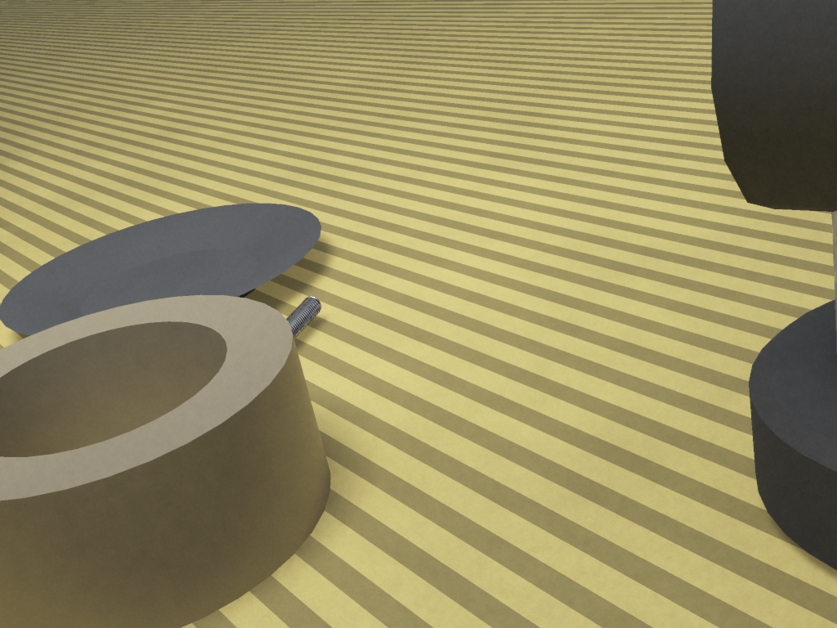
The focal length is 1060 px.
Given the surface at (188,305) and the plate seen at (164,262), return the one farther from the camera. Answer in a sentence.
Comparing the surface at (188,305) with the plate seen at (164,262), the object at greater depth is the plate seen at (164,262).
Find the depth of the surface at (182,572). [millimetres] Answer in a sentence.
In this image, the depth of the surface at (182,572) is roughly 265 mm.
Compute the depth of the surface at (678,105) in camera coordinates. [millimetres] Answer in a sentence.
Seen from the camera, the surface at (678,105) lies at a depth of 612 mm.
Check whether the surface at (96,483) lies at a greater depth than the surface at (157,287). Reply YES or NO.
NO.
